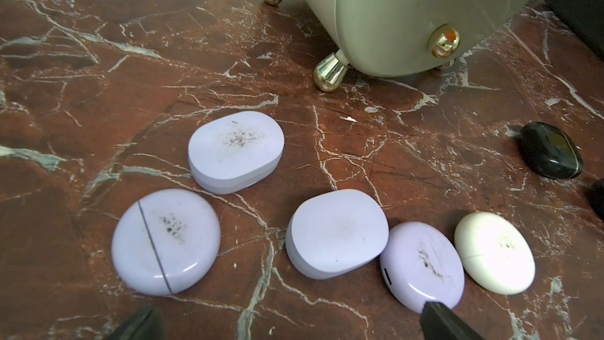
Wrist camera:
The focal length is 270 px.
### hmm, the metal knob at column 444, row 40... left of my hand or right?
Right

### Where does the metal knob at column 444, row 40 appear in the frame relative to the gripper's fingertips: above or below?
Above

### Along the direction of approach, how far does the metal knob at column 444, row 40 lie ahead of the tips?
About 16.5 cm

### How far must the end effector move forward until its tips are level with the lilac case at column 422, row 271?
About 4.7 cm

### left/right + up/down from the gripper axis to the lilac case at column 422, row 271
7.3 cm to the right and 3.3 cm down

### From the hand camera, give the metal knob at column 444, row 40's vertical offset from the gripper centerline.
7.0 cm up

